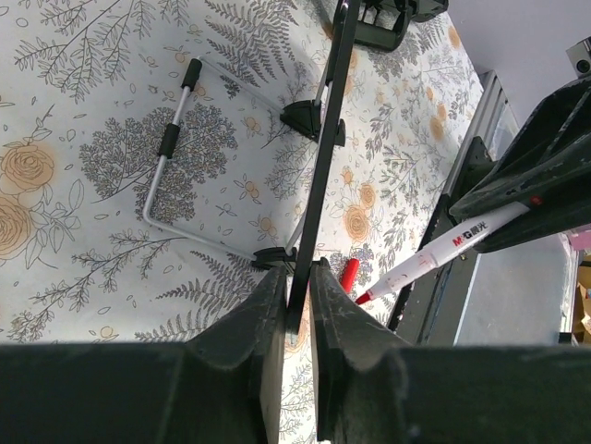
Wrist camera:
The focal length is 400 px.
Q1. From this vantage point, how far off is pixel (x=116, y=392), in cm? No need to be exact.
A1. It's about 3 cm away.

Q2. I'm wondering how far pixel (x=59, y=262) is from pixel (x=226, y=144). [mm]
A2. approx 159 mm

